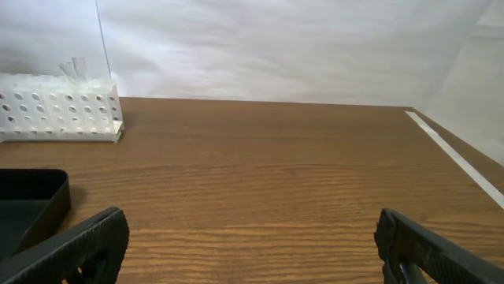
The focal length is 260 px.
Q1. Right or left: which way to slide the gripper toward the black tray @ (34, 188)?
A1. left

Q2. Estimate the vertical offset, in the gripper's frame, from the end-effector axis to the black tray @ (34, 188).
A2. down: 11.8 cm

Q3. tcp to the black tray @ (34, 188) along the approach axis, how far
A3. 16.6 cm

